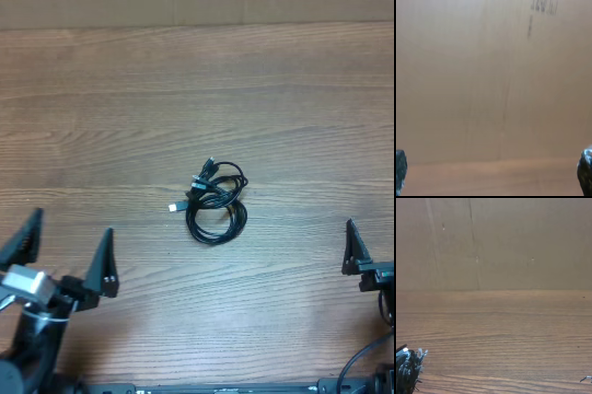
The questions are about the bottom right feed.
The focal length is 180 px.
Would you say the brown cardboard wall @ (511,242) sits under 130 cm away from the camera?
Yes.
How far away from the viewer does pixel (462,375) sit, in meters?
Approximately 0.320 m.
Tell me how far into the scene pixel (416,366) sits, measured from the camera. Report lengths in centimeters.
Approximately 9.5 cm.
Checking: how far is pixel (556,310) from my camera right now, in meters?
Approximately 0.488 m.
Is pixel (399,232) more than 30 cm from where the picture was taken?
Yes.
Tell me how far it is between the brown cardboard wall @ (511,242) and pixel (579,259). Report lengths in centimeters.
Approximately 23.3 cm.
